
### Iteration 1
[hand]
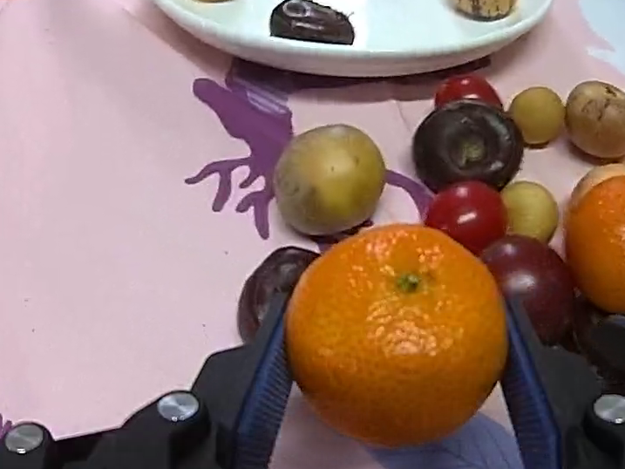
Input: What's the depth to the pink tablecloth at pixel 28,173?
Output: About 195 mm

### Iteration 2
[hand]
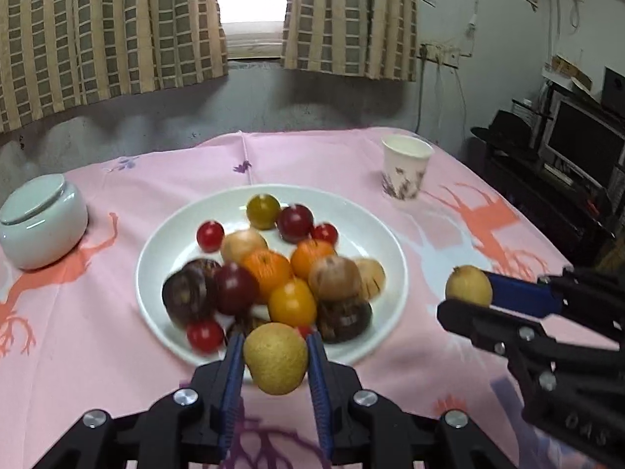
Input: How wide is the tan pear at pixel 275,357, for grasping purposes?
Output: About 23 mm
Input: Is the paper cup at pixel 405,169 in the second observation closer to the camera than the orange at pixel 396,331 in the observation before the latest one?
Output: No
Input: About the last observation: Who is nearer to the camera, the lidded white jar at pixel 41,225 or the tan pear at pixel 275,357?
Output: The tan pear
